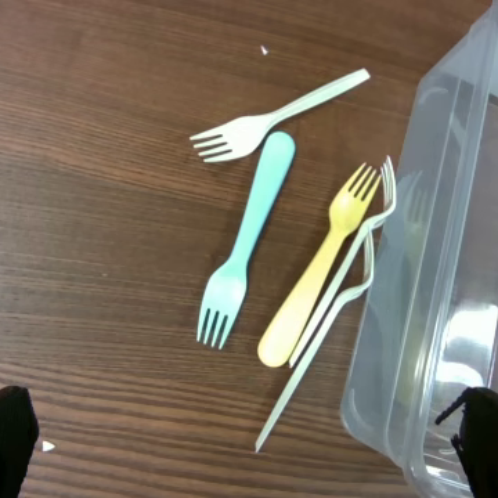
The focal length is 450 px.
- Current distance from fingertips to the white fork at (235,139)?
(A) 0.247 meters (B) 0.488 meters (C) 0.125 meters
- (A) 0.247 meters
